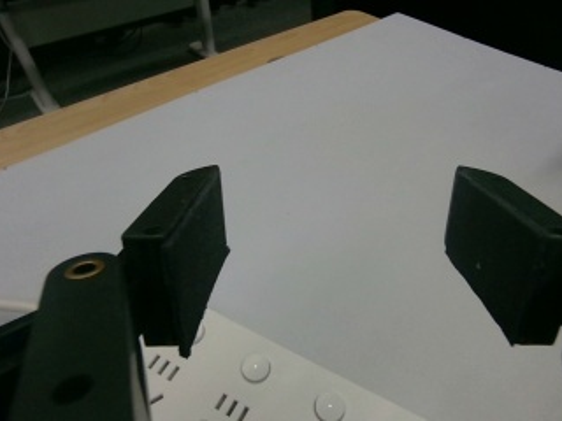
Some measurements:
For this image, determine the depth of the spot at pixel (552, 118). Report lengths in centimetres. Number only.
41.7

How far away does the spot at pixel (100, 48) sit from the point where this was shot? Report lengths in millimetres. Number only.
1991

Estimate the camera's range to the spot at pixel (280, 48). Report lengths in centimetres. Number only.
57.1

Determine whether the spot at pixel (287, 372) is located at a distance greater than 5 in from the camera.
Yes

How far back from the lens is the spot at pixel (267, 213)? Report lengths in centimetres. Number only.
32.1

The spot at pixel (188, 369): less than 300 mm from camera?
Yes

